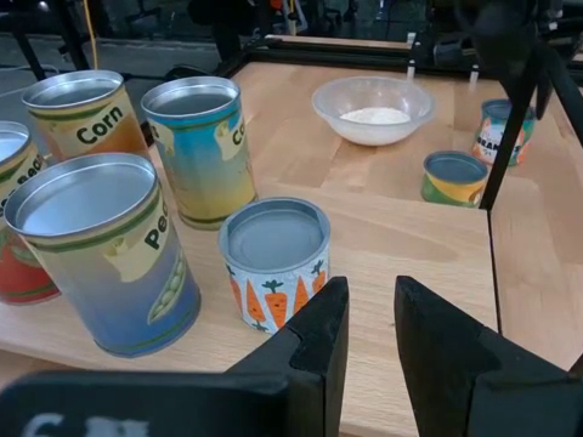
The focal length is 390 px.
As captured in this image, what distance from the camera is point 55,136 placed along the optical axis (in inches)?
11.63

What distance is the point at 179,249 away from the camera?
0.755ft

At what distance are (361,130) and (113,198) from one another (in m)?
0.32

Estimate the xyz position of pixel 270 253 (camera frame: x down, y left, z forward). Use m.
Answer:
(0.019, 0.011, 0.223)

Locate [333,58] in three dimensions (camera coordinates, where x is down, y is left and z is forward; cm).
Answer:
(-29.6, -7.9, 72.5)

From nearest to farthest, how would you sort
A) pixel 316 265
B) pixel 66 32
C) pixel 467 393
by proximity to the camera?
pixel 467 393 < pixel 316 265 < pixel 66 32

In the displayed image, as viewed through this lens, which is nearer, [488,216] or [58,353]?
[58,353]

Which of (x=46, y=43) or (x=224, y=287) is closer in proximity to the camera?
(x=224, y=287)

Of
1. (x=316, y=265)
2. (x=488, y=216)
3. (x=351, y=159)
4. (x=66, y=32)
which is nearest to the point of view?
(x=316, y=265)

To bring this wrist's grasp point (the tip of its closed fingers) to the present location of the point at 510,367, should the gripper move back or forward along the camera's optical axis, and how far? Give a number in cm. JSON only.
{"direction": "back", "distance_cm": 5.2}

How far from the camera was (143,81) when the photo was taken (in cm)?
318.1

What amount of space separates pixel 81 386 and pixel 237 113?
258 mm

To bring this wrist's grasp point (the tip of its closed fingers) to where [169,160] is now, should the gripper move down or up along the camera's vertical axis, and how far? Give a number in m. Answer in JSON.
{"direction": "up", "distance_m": 0.061}

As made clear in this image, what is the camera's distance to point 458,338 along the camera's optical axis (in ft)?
0.22

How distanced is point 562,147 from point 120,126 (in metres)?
0.49

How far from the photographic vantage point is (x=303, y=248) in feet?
0.73

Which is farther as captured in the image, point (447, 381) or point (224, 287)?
point (224, 287)

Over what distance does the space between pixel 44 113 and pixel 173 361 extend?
7.46 inches

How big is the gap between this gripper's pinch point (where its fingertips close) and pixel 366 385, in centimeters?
12.8

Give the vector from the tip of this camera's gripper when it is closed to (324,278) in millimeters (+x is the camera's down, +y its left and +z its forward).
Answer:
(15, 2, 121)

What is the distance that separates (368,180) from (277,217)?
0.22m

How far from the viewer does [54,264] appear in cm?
18.7

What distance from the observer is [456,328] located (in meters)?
0.07

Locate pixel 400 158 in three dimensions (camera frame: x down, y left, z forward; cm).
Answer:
(-7.3, -13.3, 46.8)

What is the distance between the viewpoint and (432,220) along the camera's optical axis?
30.9 cm

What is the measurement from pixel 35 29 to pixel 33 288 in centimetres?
408.2

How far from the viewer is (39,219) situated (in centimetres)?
19.4
